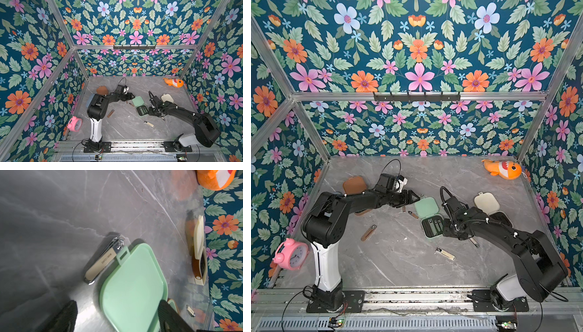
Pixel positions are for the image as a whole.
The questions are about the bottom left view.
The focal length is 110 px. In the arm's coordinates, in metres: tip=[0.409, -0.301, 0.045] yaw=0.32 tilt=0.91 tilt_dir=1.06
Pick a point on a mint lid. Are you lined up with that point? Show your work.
Mint lid: at (131, 280)
Going straight down, the gripper lands at: (102, 297)
Error right in the image ≈ 0.044 m
Error up in the image ≈ 0.010 m
Image right, in the arm's axes = (cos(yaw), sin(yaw)) = (cos(0.32), sin(0.32)) = (0.949, 0.315)
Image up, in the arm's axes = (-sin(yaw), cos(yaw)) = (-0.315, 0.949)
Move = error right * image right + error up * image up = 0.044 * (0.949, 0.315) + 0.010 * (-0.315, 0.949) = (0.039, 0.023) m
Goal = tip + move = (0.409, -0.301) + (0.039, 0.023) = (0.448, -0.278) m
Distance to move = sqrt(0.039^2 + 0.023^2) = 0.045 m
Lined up (within 0.02 m)? 0.045 >= 0.02, so no
